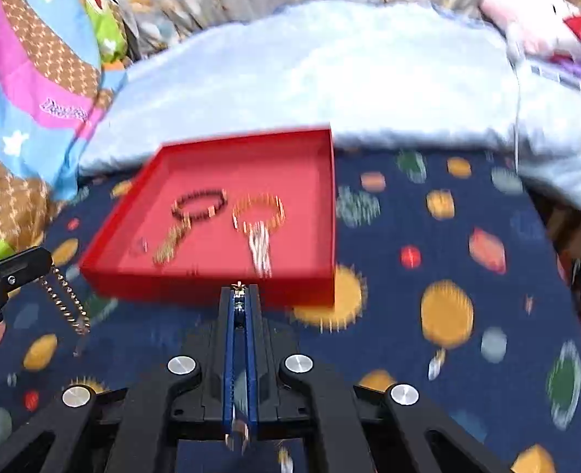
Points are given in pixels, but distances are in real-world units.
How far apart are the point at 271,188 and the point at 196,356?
341mm

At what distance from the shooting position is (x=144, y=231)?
0.382 m

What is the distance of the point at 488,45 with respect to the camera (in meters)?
0.707

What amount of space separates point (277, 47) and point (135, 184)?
614mm

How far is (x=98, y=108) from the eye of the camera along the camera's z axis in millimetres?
604

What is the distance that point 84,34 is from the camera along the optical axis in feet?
2.068

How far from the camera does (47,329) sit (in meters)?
0.285

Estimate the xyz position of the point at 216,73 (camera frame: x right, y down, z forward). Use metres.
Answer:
(-0.159, -0.364, 0.684)

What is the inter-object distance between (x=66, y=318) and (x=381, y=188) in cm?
38.3

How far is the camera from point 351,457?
50 millimetres

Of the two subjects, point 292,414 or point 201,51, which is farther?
point 201,51

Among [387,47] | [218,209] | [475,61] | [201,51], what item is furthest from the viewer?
[201,51]

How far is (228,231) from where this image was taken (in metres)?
0.365

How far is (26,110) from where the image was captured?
0.485 metres

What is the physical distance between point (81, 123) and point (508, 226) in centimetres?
71.0

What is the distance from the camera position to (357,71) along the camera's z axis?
592mm

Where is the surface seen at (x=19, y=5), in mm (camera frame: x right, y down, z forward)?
(-614, -540, 457)

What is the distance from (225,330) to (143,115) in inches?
23.58

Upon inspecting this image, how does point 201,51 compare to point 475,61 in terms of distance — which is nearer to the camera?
point 475,61

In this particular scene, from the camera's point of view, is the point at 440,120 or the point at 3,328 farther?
the point at 440,120

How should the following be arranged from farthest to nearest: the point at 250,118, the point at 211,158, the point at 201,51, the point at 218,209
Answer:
the point at 201,51, the point at 250,118, the point at 211,158, the point at 218,209

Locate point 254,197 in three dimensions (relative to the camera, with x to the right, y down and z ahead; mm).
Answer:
(-43, -47, 403)

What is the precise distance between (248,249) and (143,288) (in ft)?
0.367
